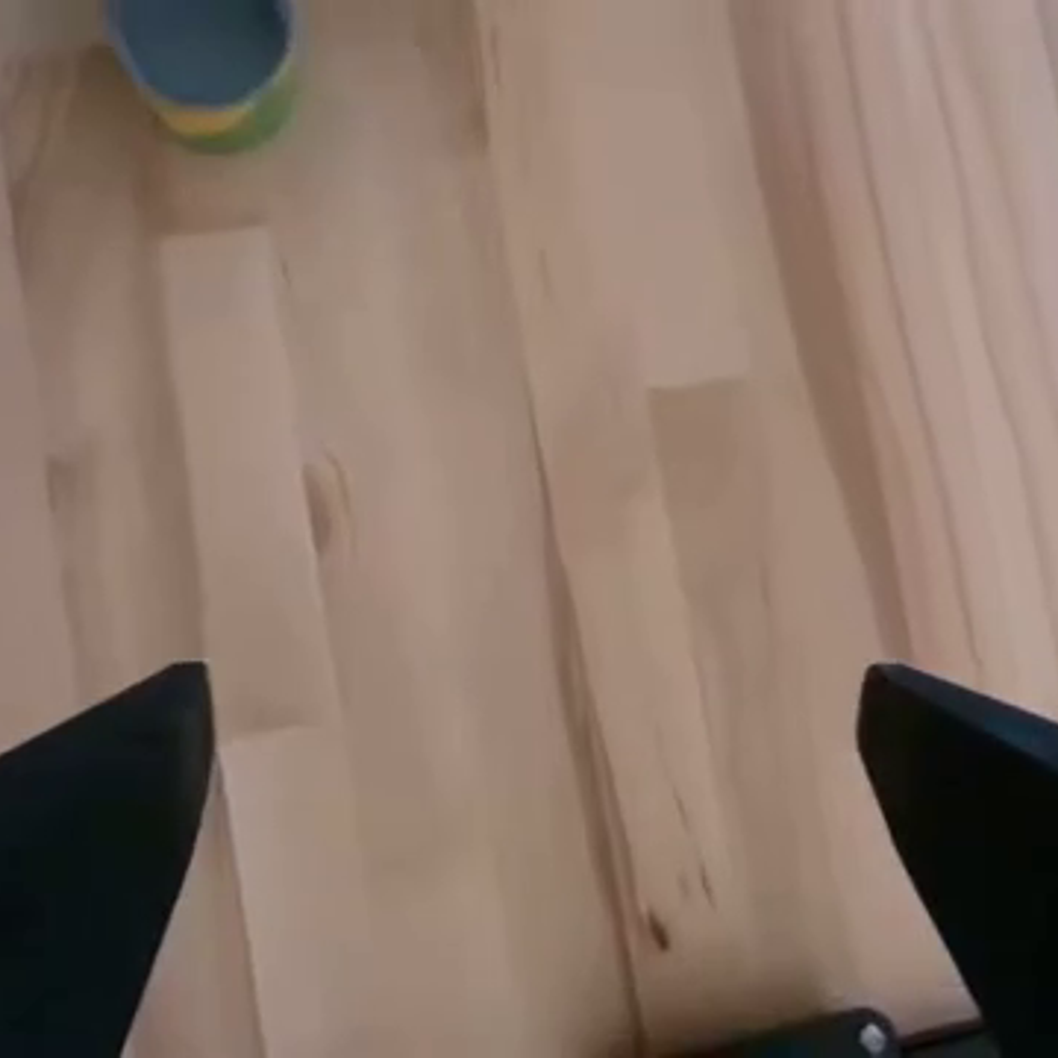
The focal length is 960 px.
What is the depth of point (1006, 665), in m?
0.40
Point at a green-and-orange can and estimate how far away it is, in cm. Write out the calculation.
Position in the image: (210, 48)
Edge pixels: (133, 76), (292, 76)
Size in pixels = 292 - 133 = 159 px
True size ≈ 5.6 cm
Distance from the camera = focal length · true size / size in pixels = 960 · 5.6 / 159 = 33.8 cm
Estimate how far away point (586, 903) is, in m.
0.36
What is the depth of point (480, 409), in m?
0.37
